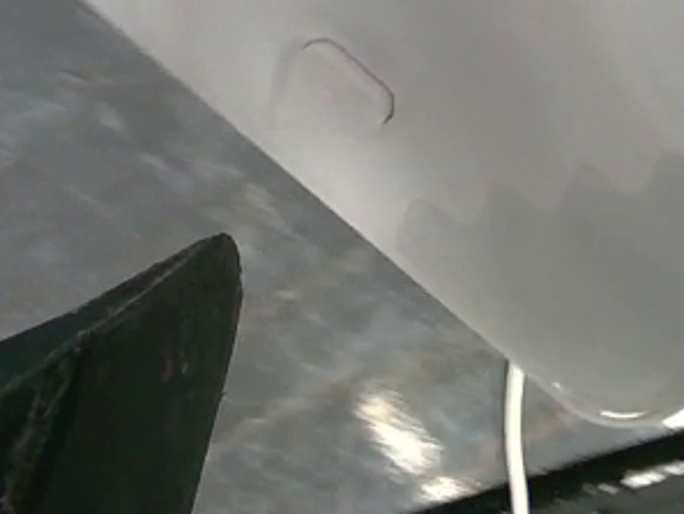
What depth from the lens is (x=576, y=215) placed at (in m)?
0.122

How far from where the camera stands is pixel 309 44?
0.121 m

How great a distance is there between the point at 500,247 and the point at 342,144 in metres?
0.027

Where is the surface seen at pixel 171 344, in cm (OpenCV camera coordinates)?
(-2.2, 1.1, 12.8)

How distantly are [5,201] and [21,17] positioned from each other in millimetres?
43

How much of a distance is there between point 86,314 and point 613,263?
69 millimetres

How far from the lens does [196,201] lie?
190 millimetres

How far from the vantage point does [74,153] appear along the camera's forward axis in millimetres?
188

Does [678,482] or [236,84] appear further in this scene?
[678,482]

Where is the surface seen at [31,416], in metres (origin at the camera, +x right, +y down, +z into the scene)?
(-0.029, 0.014, 0.093)

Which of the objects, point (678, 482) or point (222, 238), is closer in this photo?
point (222, 238)

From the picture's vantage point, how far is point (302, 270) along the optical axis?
195 mm

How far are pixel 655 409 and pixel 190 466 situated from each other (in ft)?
0.228

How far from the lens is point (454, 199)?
12.6cm

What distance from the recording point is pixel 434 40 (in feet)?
0.382

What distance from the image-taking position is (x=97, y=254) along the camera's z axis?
203 mm

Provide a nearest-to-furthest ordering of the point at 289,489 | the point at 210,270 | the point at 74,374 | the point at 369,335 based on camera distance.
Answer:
the point at 74,374 → the point at 210,270 → the point at 369,335 → the point at 289,489

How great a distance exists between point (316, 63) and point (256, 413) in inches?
4.65

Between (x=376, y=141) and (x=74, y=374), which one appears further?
(x=376, y=141)

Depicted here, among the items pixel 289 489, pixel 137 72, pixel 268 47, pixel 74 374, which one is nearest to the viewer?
pixel 74 374

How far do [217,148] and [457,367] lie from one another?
71 millimetres

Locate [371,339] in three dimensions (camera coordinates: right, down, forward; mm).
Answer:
(7, 18, 203)

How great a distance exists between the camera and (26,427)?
92 mm
